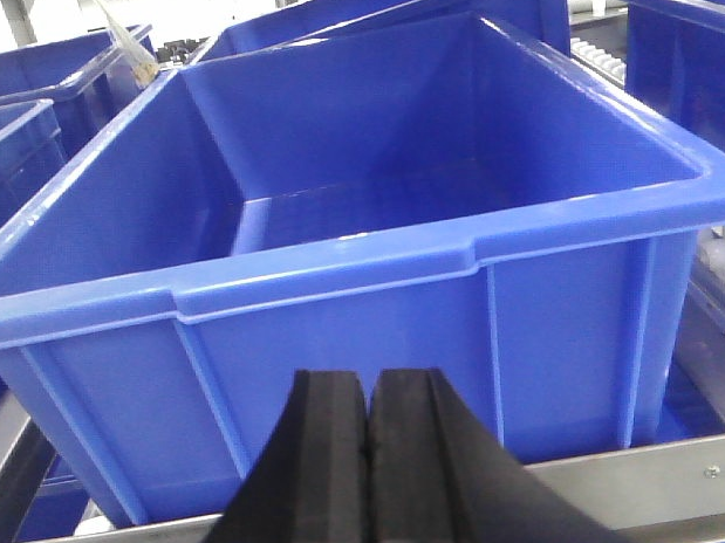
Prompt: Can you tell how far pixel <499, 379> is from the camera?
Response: around 292 millimetres

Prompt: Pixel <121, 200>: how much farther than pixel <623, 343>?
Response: around 149 millimetres

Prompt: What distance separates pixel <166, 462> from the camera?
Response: around 312 millimetres

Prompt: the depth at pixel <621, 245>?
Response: around 250 millimetres

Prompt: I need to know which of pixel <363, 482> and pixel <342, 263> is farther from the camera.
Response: pixel <342, 263>

